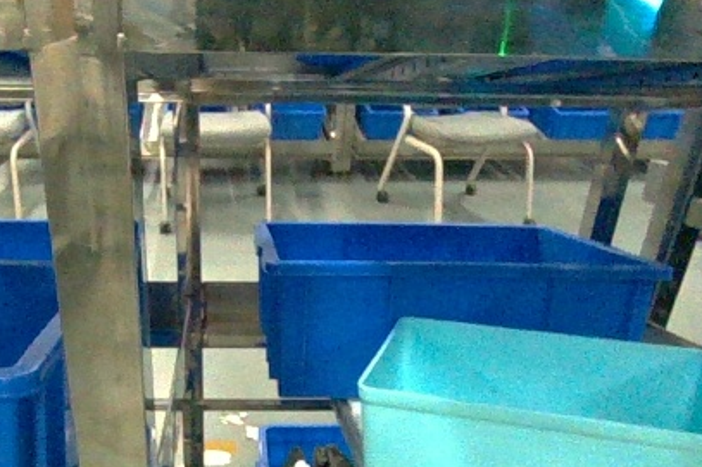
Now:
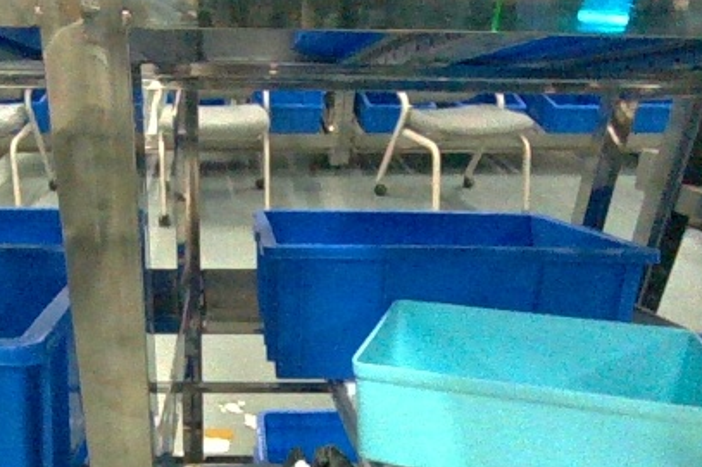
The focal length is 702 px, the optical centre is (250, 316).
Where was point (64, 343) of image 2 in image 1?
[59, 367]
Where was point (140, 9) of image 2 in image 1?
[136, 30]
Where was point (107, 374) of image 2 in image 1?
[102, 413]
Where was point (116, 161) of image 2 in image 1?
[111, 190]
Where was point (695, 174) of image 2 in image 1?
out of view
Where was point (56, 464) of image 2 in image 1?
out of view
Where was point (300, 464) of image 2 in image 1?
on the gripper
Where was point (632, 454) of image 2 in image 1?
out of view
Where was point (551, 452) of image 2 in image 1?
out of view
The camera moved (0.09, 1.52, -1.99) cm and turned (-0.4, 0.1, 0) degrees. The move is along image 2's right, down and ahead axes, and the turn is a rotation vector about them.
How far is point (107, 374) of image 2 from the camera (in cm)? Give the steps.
In image 1: (102, 413)
Lens distortion: small
Corrected for the turn = (102, 413) rotated by (0.4, -0.1, 0) degrees = (101, 408)
Parallax in y = 408 − 374 = 34 px
Pixels from centre = 408 − 316 = 92 px
Depth = (focal length × move down − pixels from centre × move ahead) ÷ parallax = (702 × 1.52 − 92 × (-1.99)) ÷ 34 = (1067.04 − (-183.08)) ÷ 34 = 1250.12 ÷ 34 = 36.8 cm
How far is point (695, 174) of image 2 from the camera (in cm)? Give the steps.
In image 1: out of view, so can't triangulate
Depth by eye ≈ 104.7 cm
